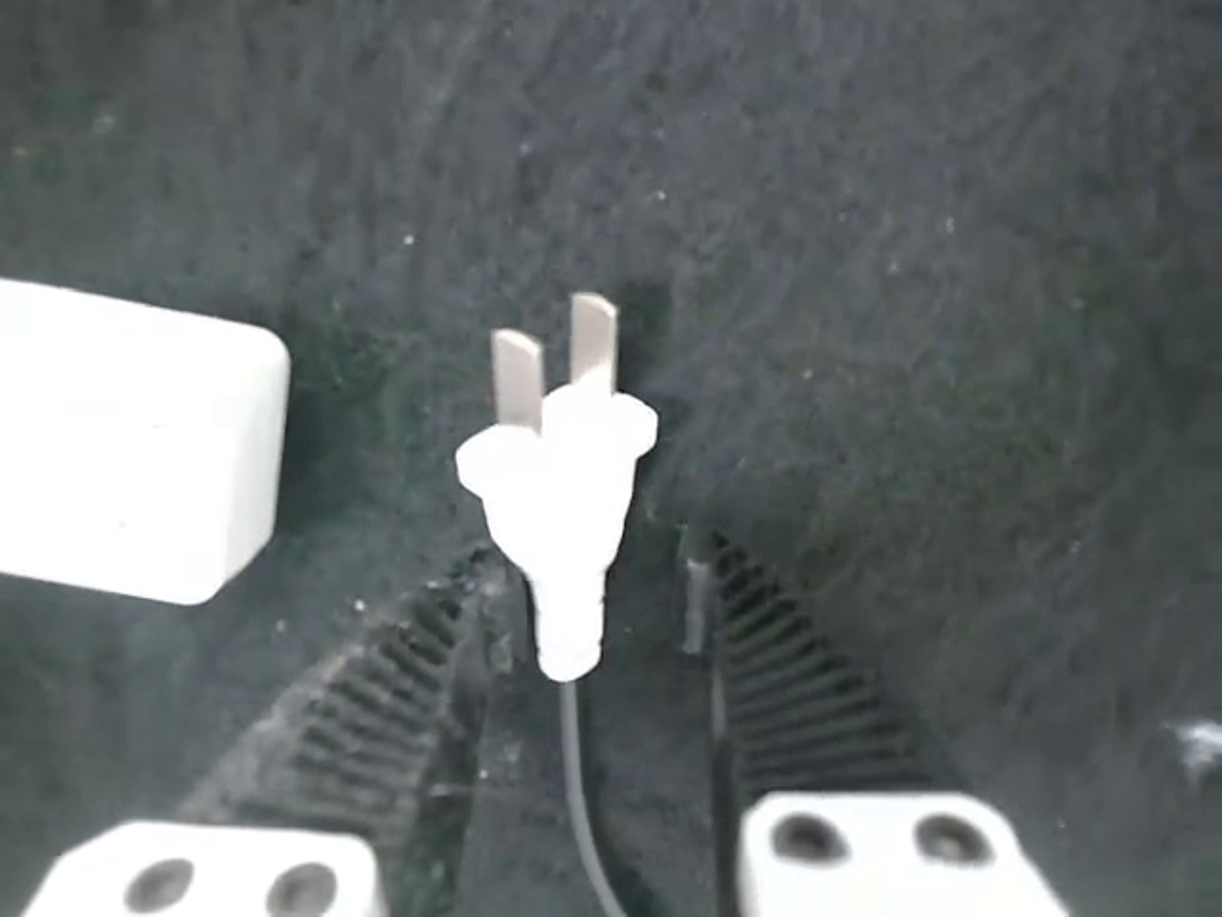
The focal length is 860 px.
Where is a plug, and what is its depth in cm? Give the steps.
Position in the image: (556, 478)
Opposite edges: (457, 457), (629, 501)
Size in pixels = sqrt((629 - 457)**2 + (501 - 457)**2) = 178 px
True size ~ 2.2 cm
Depth = focal length * true size / size in pixels = 860 * 2.2 / 178 = 10.6 cm
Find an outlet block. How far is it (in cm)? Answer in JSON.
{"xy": [132, 470], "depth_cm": 9.3}
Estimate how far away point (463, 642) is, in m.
0.105
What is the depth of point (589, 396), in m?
0.108
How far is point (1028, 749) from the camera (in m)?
0.131
